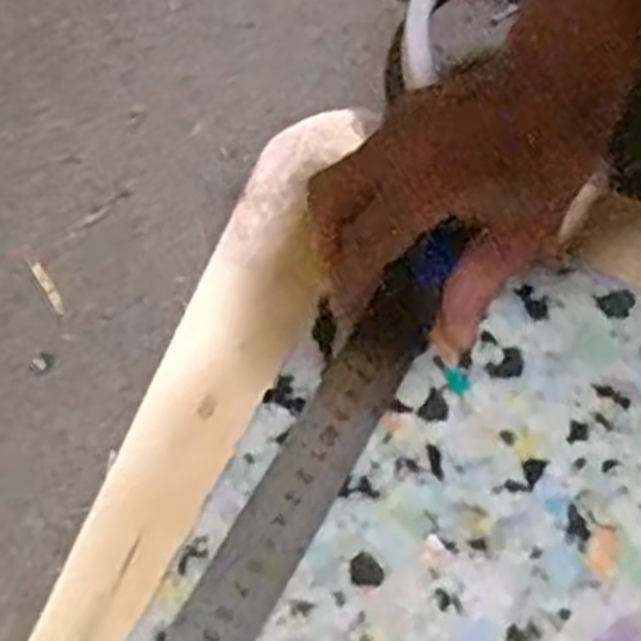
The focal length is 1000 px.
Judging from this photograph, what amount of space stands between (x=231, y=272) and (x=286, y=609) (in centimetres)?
16.7

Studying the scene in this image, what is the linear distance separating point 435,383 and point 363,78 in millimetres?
217

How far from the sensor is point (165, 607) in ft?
1.281

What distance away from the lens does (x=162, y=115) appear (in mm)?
546

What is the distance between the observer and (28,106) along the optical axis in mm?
540

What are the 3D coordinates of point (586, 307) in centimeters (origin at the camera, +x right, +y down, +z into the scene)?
(12.0, -0.7, 45.7)

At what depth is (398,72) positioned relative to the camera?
56.5 centimetres

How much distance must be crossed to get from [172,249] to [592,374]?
0.705 ft

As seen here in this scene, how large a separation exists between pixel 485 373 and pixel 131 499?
16.5 centimetres

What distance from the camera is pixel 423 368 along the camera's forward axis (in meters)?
0.439

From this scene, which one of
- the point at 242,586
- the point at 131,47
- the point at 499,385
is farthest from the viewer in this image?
the point at 131,47

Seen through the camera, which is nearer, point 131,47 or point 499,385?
point 499,385

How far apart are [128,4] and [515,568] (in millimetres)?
386

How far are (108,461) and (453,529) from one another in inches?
6.25

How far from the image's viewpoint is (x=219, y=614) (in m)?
0.388

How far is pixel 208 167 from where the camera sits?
537mm

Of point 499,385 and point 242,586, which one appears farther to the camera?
point 499,385

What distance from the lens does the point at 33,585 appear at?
442mm

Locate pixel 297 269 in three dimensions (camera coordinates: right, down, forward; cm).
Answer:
(-1.2, -2.6, 48.8)

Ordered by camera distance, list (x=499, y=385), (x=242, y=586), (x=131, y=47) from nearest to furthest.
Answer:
(x=242, y=586) < (x=499, y=385) < (x=131, y=47)

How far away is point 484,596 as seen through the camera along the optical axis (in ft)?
1.321

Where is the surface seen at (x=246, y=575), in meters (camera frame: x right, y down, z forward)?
(-0.029, 0.096, 0.396)
